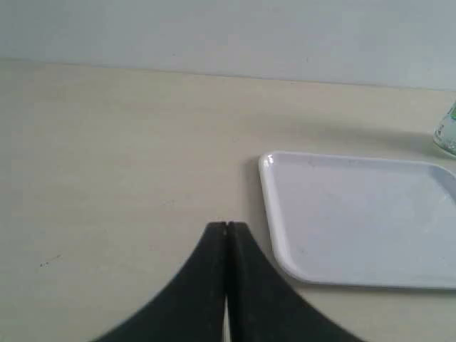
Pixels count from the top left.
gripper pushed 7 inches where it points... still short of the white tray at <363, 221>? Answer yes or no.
yes
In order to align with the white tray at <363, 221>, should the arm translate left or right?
right
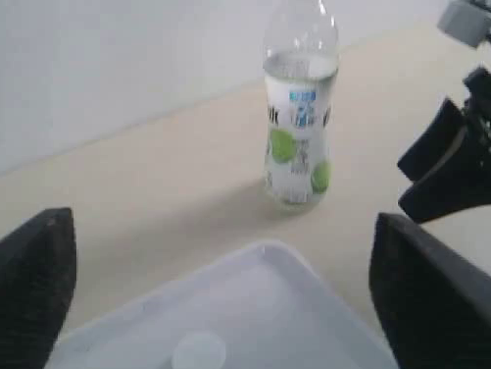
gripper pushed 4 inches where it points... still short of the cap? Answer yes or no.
yes
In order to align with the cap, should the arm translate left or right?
left
